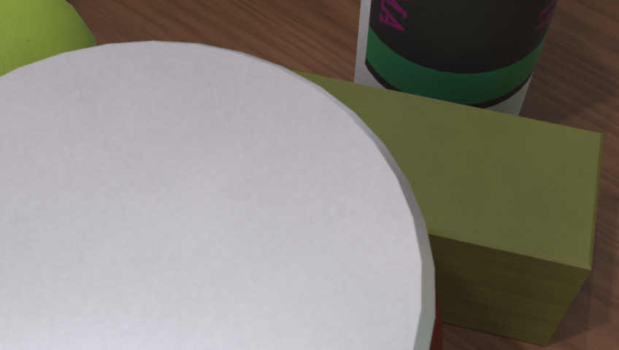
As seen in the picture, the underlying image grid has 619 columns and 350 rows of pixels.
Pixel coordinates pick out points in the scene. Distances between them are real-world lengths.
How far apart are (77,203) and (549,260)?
0.123 metres

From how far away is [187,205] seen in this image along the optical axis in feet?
0.395

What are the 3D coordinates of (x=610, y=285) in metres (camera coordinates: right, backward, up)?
(0.086, -0.254, -0.032)

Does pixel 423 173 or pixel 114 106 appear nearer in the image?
pixel 114 106

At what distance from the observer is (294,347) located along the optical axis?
11.0cm

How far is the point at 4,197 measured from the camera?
0.121 metres

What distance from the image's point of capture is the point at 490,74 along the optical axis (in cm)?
23.7

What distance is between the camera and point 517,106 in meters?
0.265

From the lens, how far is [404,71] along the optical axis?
0.242 meters

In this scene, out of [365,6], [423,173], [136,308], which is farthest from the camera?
[365,6]

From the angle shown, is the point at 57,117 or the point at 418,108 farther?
the point at 418,108

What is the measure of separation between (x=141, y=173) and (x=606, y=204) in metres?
0.184

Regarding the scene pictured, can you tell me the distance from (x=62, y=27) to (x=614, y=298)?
0.561ft

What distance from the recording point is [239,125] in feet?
0.420

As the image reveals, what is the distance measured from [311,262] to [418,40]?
126mm

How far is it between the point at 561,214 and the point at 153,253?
0.124 metres

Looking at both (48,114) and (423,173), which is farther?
(423,173)

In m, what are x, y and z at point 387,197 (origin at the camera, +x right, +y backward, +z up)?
(0.011, -0.122, -0.003)

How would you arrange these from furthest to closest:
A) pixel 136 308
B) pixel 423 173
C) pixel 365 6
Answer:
1. pixel 365 6
2. pixel 423 173
3. pixel 136 308

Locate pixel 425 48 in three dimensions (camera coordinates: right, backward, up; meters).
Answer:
(0.030, -0.231, 0.033)

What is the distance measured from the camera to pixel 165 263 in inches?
4.55

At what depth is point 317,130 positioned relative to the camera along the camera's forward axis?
12.8 centimetres

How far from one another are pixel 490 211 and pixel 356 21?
4.63 inches
